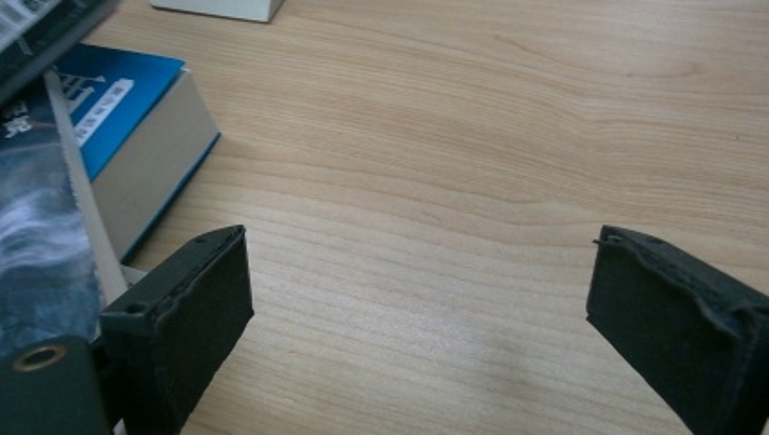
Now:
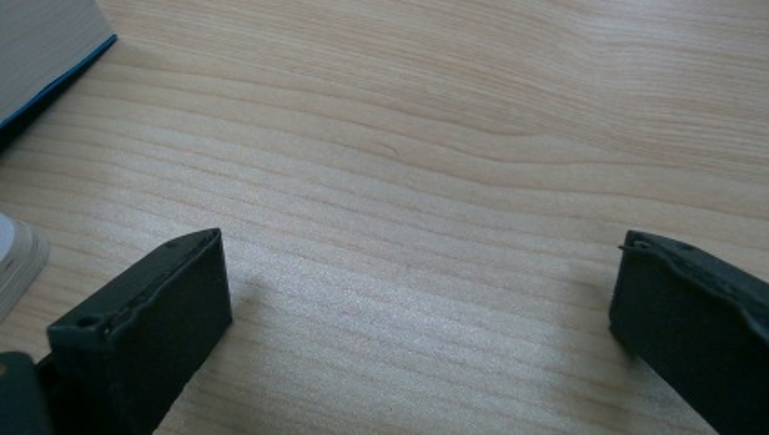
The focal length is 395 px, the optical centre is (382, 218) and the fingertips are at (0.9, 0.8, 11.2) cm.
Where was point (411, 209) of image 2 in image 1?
[453, 264]
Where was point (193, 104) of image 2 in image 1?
[284, 186]
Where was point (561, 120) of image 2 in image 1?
[562, 189]
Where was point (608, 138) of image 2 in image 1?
[598, 202]
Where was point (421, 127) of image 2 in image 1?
[456, 199]
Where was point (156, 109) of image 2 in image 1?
[257, 192]
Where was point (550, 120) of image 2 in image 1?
[554, 189]
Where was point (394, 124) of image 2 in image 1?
[436, 197]
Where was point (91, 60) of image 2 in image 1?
[205, 154]
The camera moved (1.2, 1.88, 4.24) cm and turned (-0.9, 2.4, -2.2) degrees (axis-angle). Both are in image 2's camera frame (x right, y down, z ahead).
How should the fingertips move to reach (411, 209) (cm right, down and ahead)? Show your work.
In image 1: (453, 264)
Lens distortion: small
Corrected for the turn = (453, 264) rotated by (0.9, -2.4, 2.2) degrees = (434, 260)
Shift in y = 260 − 209 = 51 px
Pixels from centre = 260 − 218 = 42 px
Depth = (focal length × move down − pixels from centre × move ahead) / shift = (395 × 1.88 − 42 × 4.24) / 51 = (742.6 − 178.08) / 51 = 564.52 / 51 = 11.1 cm
Right of the camera = (x − centre x) × depth / focal length = (411 − 382) × 11.1 / 395 = 0.8 cm
Down from the camera = (y − centre y) × depth / focal length = (209 − 218) × 11.1 / 395 = -0.3 cm
Offset = (right, down, depth) − fingertips = (0.8, -0.3, 11.1) − (0.9, 0.8, 11.2) = (-0.1, -1.1, -0.1) cm
Would the fingertips close on that exact spot? maybe
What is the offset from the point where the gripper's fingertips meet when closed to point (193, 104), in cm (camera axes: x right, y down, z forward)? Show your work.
In image 1: (284, 186)
Lens distortion: small
Corrected for the turn = (284, 186) rotated by (0.9, -2.4, 2.2) degrees = (268, 175)
Shift in x = 268 − 193 = 75 px
Pixels from centre = 268 − 382 = -114 px
Depth = (focal length × move right − pixels from centre × move ahead) / shift = (395 × 1.2 − (-114) × 4.24) / 75 = (474 − (-483.36)) / 75 = 957.36 / 75 = 12.8 cm
Right of the camera = (x − centre x) × depth / focal length = (193 − 382) × 12.8 / 395 = -6.1 cm
Down from the camera = (y − centre y) × depth / focal length = (104 − 218) × 12.8 / 395 = -3.7 cm
Offset = (right, down, depth) − fingertips = (-6.1, -3.7, 12.8) − (0.9, 0.8, 11.2) = (-7.0, -4.5, 1.6) cm
Would the fingertips close on that exact spot? no
